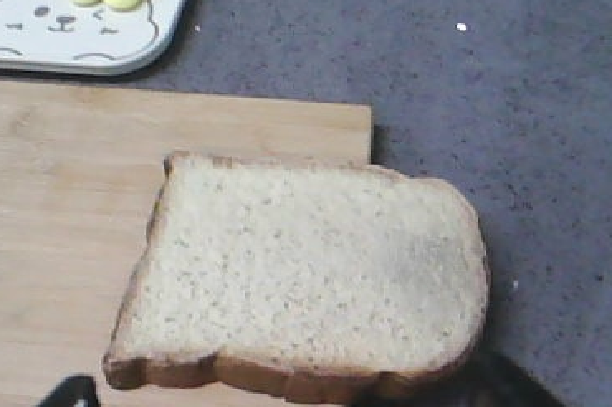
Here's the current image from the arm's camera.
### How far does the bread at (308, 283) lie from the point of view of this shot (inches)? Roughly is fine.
About 12 in from the camera.

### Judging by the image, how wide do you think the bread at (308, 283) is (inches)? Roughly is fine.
I'd put it at 5 in.

